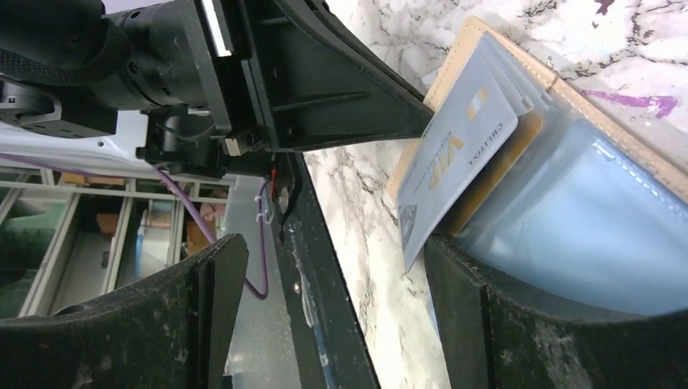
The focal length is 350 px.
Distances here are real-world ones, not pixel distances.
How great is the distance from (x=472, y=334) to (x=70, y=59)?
0.671ft

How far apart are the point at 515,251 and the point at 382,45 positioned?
0.174 meters

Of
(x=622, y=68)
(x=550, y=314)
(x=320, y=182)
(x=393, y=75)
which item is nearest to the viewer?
(x=550, y=314)

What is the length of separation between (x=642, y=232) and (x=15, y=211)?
2.953 m

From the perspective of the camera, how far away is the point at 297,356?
1.121 ft

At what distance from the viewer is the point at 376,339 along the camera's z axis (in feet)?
0.722

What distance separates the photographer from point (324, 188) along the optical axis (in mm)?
318

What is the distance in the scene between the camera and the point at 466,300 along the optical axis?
0.096 m

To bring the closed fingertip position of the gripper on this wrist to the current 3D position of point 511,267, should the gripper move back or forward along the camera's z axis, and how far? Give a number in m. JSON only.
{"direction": "back", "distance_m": 0.029}

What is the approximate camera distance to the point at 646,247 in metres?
0.088

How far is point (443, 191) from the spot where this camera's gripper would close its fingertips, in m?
0.049

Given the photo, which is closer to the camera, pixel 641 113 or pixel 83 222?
pixel 641 113

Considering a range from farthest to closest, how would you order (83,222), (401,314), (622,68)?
(83,222), (401,314), (622,68)

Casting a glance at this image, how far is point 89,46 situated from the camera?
6.55 inches

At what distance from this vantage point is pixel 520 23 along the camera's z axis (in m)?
0.140

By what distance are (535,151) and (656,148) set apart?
0.098ft

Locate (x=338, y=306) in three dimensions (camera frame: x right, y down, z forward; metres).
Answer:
(-0.006, 0.086, 0.274)

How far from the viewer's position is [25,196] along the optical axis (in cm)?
219.4

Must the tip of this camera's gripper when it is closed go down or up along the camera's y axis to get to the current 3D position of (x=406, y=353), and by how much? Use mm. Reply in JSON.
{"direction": "down", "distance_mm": 67}

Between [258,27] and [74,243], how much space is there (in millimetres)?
2787

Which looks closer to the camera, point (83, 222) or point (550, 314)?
point (550, 314)

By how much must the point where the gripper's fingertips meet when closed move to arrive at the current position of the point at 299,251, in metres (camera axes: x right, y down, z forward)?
(-0.042, 0.038, 0.212)

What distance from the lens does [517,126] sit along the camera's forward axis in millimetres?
116

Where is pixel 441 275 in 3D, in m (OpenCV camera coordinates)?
(0.033, 0.027, 0.120)

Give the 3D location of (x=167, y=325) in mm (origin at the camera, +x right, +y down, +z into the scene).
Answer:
(-43, 31, 84)

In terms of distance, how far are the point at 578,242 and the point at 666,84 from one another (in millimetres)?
49
